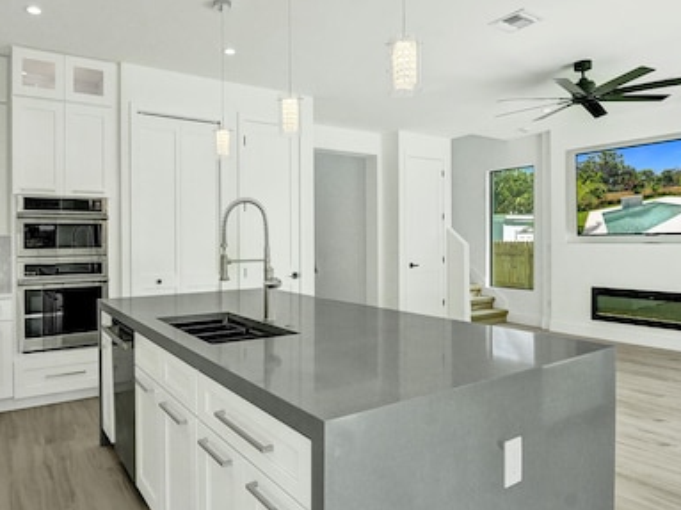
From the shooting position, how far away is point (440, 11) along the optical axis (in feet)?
11.5

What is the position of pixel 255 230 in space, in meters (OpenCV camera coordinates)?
(-0.86, -0.24, 4.98)

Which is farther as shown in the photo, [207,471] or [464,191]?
[464,191]

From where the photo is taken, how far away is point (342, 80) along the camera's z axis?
16.0 feet

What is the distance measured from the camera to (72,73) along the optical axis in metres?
3.89

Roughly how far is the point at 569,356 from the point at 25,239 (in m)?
3.69

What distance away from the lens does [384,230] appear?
6952 millimetres

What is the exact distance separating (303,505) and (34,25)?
12.2 ft

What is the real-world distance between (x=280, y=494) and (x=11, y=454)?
8.55 ft

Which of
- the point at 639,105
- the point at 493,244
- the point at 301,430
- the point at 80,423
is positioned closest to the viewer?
the point at 301,430

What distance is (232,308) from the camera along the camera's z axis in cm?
251

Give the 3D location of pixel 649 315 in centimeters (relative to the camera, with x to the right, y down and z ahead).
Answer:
(356, 71, 645)

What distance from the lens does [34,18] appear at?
10.6 ft

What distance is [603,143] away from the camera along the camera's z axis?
685 centimetres

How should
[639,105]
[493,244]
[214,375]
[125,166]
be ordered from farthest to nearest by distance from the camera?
1. [493,244]
2. [639,105]
3. [125,166]
4. [214,375]

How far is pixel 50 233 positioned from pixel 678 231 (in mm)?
6572

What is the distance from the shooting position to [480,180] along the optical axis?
8.54 metres

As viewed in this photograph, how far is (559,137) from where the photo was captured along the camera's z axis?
285 inches

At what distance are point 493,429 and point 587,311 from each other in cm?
629

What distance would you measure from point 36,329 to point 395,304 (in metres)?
4.38

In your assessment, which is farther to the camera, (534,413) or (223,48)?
(223,48)

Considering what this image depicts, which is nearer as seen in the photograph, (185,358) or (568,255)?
(185,358)

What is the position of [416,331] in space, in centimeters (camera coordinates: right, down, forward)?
(26, 28, 189)
